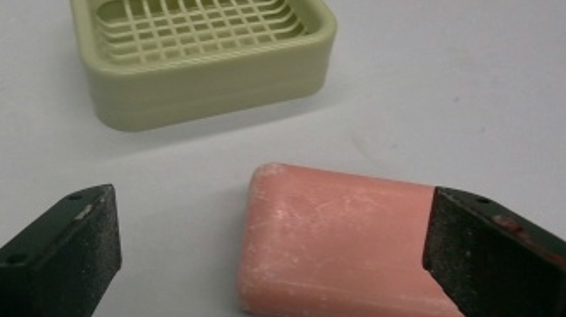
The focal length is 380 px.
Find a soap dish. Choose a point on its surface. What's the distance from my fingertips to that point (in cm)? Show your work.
Where the fingertips would meet: at (268, 207), depth ≈ 11.4 cm
Soap dish: at (230, 26), depth ≈ 19.9 cm
Ahead = object depth − fingertip depth = 19.9 − 11.4 = 8.5 cm
Right of the fingertips ≈ -1.3 cm
Down from the fingertips ≈ -9.1 cm
Straight-line distance = √(ahead² + right² + down²) = √(8.5² + (-1.3)² + (-9.1)²) = 12.5 cm
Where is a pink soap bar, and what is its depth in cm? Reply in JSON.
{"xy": [332, 271], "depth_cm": 11.7}
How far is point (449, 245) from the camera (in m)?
0.082
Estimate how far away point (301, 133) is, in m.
0.184
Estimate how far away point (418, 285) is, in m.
0.115
